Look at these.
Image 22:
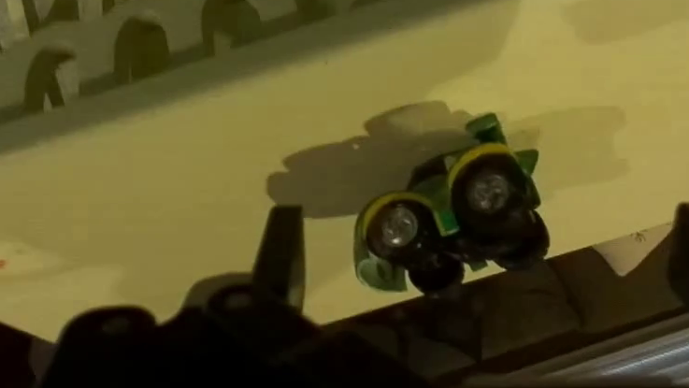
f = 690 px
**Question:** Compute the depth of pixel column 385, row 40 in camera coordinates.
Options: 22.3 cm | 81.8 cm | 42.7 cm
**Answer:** 22.3 cm

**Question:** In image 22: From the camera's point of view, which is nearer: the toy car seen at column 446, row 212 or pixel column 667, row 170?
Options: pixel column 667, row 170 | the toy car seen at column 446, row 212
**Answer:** the toy car seen at column 446, row 212

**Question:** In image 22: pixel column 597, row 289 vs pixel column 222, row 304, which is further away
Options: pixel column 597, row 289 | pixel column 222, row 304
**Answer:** pixel column 597, row 289

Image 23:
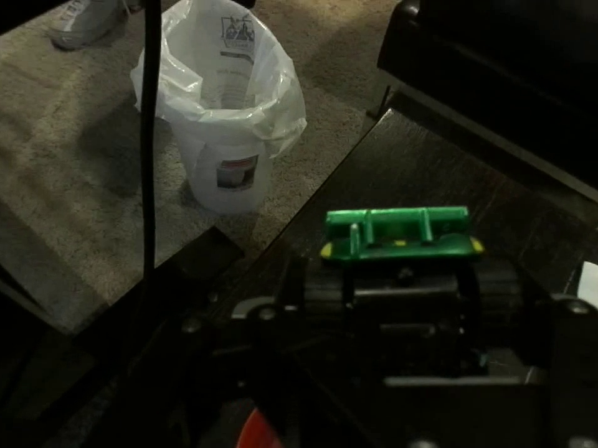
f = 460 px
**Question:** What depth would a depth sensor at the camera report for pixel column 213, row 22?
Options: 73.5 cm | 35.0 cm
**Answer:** 73.5 cm

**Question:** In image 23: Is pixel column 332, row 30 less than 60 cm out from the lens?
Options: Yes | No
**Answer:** No

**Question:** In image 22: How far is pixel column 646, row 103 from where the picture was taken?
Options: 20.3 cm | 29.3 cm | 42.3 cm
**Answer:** 29.3 cm

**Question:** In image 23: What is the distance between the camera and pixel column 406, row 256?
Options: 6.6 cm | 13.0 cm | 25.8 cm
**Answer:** 13.0 cm

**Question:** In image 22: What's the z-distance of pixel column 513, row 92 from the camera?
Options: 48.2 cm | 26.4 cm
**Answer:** 26.4 cm

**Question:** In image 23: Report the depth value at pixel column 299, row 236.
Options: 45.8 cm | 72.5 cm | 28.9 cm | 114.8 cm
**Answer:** 45.8 cm

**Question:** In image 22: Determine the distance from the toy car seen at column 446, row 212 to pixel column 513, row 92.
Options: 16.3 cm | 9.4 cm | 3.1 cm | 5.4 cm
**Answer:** 5.4 cm

